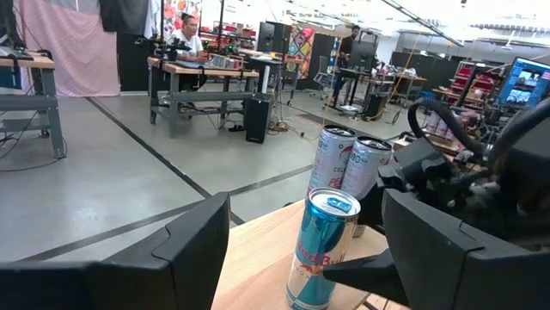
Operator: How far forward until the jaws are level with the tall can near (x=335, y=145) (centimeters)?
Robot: approx. 31.5 cm
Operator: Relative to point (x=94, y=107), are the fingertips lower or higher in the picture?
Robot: lower
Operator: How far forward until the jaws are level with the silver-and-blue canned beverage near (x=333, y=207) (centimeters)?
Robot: approx. 13.6 cm
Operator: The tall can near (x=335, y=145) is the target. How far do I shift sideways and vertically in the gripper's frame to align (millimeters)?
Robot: right: 79 mm / down: 75 mm
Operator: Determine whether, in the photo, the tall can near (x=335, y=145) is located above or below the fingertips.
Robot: above
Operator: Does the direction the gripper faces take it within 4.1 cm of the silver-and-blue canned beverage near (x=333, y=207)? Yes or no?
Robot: no
